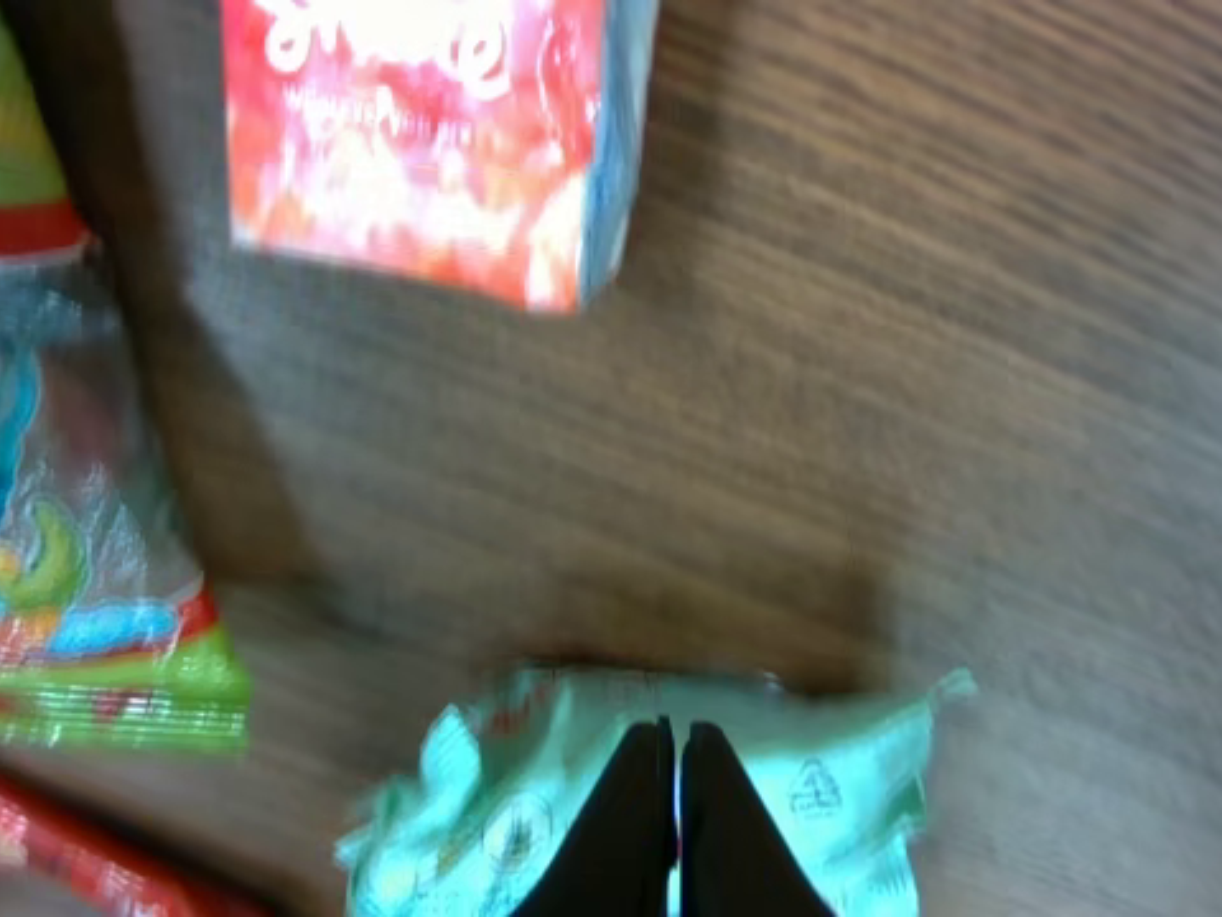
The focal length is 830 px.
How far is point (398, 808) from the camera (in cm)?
14.5
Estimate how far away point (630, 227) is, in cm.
13.5
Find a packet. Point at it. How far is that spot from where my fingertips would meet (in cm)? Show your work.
Where the fingertips would meet: at (672, 759), depth ≈ 9.5 cm
Packet: at (436, 115), depth ≈ 10.2 cm
Forward = object depth − fingertip depth = 10.2 − 9.5 = 0.7 cm
Right of the fingertips ≈ -2.9 cm
Down from the fingertips ≈ -7.7 cm
Distance = √(forward² + right² + down²) = √(0.7² + (-2.9)² + (-7.7)²) = 8.3 cm
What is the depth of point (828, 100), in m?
0.125
